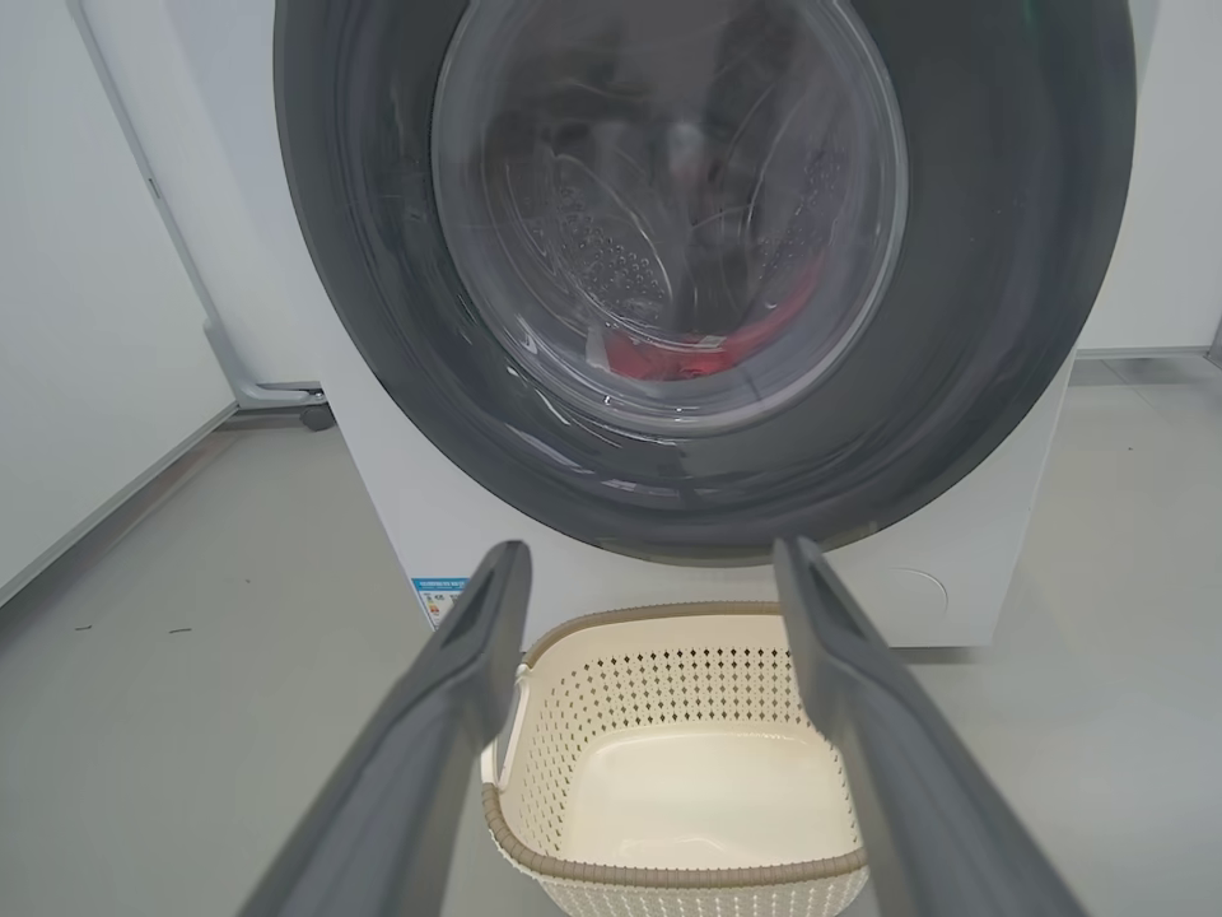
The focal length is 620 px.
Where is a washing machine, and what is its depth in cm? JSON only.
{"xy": [690, 237], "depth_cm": 48.0}
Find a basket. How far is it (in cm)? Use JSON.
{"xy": [668, 804], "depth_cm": 53.4}
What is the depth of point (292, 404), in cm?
127.6
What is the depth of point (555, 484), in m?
0.474
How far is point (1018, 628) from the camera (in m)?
0.662
